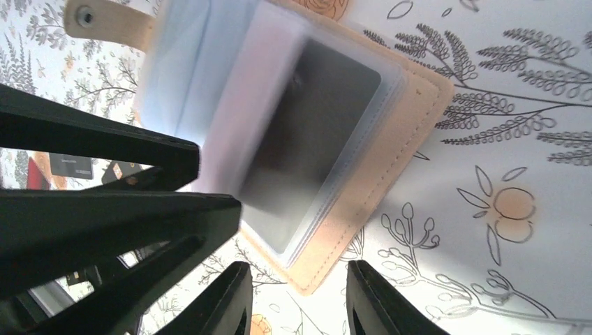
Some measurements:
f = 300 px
1. In the displayed image, does the plain black card at (334, 84) lie down or up relative to the black VIP card at (70, 165)?
Up
2. To put the black VIP card at (70, 165) where the plain black card at (334, 84) is, should it go right or left in the photo?
Right
3. Imagine the robot picked up the plain black card at (334, 84) and placed it at the black VIP card at (70, 165). Would it have moved the object closer to the camera or farther from the camera?
Farther
